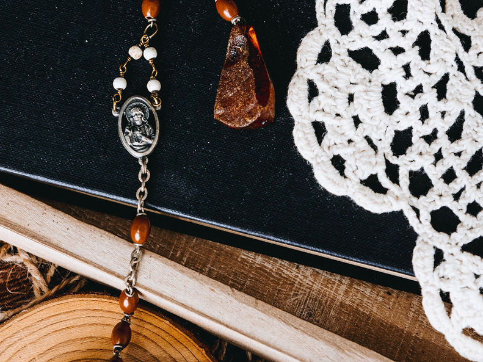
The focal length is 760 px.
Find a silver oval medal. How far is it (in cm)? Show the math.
Position in the image: (138, 127)
Opposite edges: (135, 97), (141, 157)
Span in pixels = sqrt((141 - 135)^2 + (157 - 97)^2) = 60 px
Real span: about 1.8 cm
Distance from the camera = focal length * real span / span in pixels = 760 * 1.8 / 60 = 22.8 cm
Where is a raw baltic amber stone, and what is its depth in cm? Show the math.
Position in the image: (244, 82)
Opposite edges: (243, 22), (246, 127)
Span in pixels = sqrt((246 - 243)^2 + (127 - 22)^2) = 105 px
Real span: about 3.1 cm
Distance from the camera = focal length * real span / span in pixels = 760 * 3.1 / 105 = 22.4 cm
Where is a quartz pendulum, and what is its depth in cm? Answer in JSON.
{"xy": [143, 140], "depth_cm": 22.8}
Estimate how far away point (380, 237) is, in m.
0.224
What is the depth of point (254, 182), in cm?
22.9
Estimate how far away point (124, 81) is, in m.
0.228
